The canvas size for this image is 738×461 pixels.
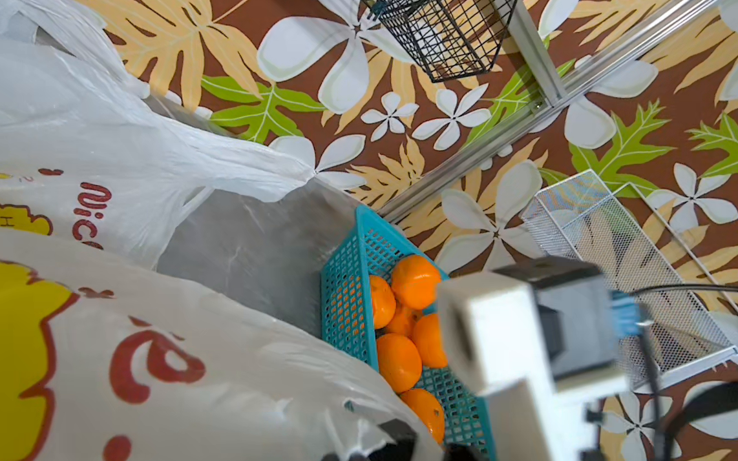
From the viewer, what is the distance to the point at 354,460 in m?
0.089

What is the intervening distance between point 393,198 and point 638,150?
43.6 centimetres

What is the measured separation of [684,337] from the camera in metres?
0.616

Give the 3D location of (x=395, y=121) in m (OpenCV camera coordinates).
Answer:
(0.041, -0.173, 0.748)

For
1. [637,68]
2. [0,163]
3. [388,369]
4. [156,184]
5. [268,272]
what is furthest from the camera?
[637,68]

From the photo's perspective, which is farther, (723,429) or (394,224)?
(394,224)

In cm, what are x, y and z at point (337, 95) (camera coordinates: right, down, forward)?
(-5.2, -19.2, 66.3)

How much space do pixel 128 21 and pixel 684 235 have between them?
0.775 m

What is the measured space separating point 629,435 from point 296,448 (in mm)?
659

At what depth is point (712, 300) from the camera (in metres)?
0.610

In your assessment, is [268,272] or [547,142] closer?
[268,272]

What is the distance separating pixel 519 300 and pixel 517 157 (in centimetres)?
76.2

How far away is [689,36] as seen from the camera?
0.725 metres

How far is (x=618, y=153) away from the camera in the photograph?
0.734 m

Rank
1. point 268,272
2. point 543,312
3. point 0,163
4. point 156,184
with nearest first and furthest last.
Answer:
1. point 543,312
2. point 0,163
3. point 156,184
4. point 268,272

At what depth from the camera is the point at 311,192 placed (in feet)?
2.369

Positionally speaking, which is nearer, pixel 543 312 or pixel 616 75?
pixel 543 312

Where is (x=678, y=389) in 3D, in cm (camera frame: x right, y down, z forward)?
(40.9, 20.0, 60.5)

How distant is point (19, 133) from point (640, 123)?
81.1 cm

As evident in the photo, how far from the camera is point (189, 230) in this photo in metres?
0.462

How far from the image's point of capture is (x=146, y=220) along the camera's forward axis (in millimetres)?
360

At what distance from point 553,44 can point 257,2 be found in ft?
1.550

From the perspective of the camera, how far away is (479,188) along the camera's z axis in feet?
2.841
